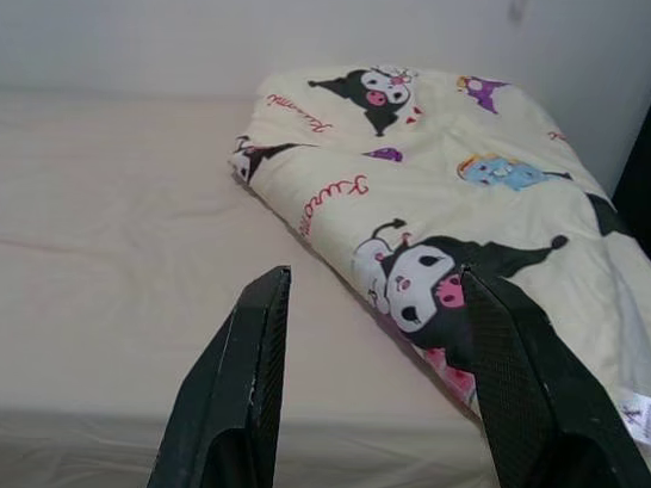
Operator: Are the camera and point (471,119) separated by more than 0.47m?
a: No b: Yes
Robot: b: Yes
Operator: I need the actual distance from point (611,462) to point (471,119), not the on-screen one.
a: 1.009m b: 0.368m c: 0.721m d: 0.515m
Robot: a: 1.009m
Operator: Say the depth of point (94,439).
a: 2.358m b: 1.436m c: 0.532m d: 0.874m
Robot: c: 0.532m
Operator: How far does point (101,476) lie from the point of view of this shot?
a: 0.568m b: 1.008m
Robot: a: 0.568m
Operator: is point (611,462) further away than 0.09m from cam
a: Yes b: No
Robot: b: No
